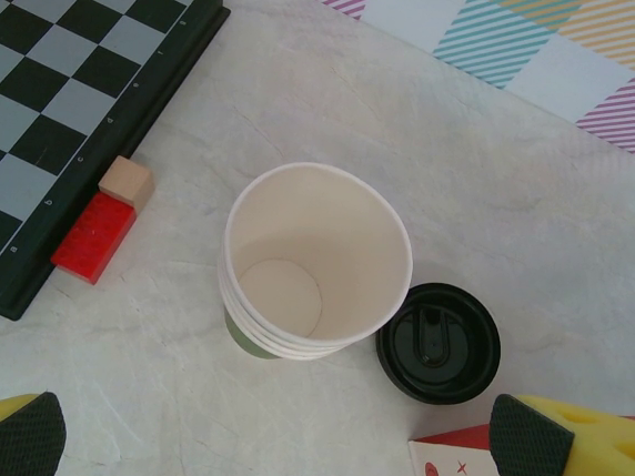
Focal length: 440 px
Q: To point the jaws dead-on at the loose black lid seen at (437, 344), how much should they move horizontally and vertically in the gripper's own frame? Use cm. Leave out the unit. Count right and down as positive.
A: [12.8, 14.0]
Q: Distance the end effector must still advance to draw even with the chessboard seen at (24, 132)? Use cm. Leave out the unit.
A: 25.6
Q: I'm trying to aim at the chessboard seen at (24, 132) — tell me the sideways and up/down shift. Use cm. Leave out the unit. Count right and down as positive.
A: [-18.2, -1.4]
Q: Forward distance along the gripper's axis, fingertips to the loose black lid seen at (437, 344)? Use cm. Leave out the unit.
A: 20.6
